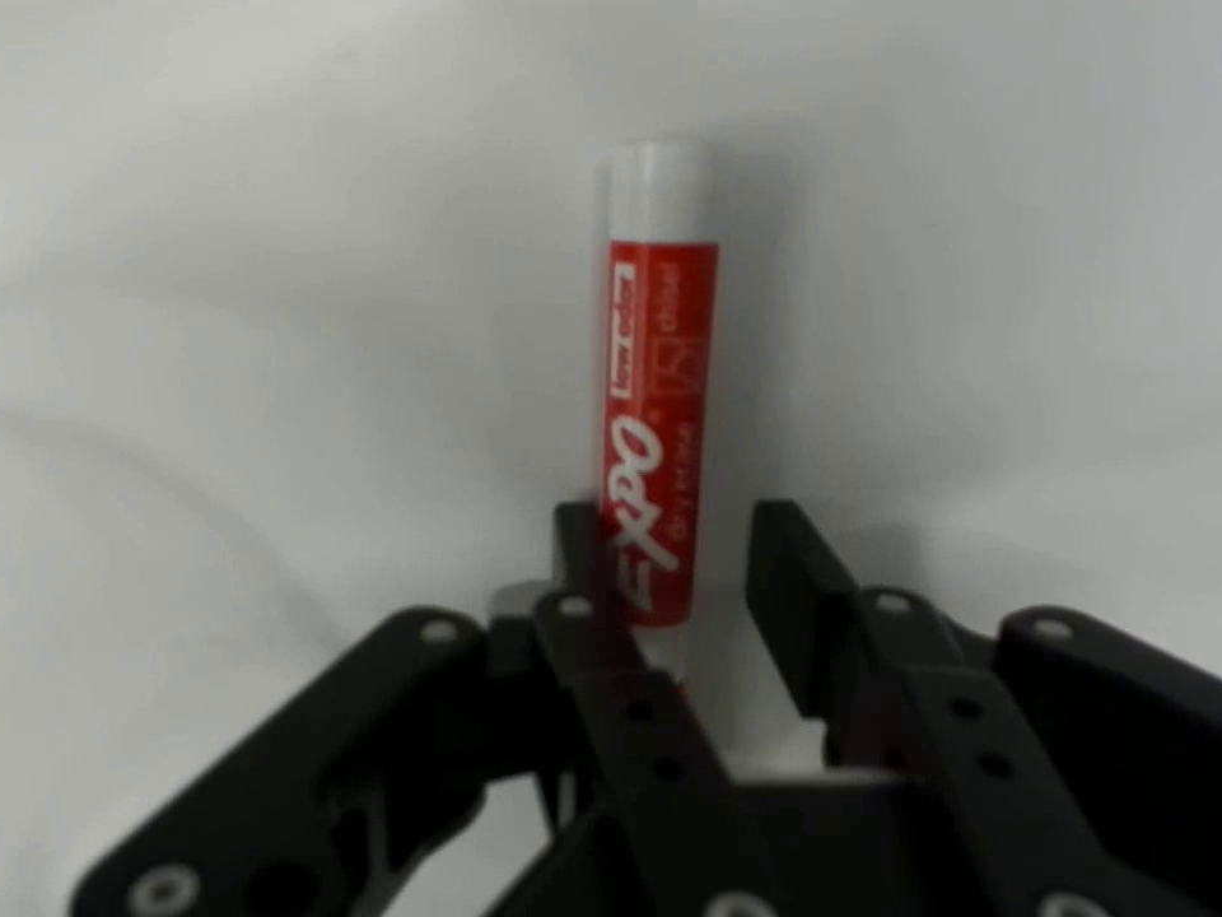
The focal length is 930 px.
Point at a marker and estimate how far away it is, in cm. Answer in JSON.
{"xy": [661, 381], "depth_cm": 14.5}
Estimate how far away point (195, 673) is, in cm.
19.0
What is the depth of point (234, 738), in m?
0.194
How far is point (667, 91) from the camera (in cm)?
15.7
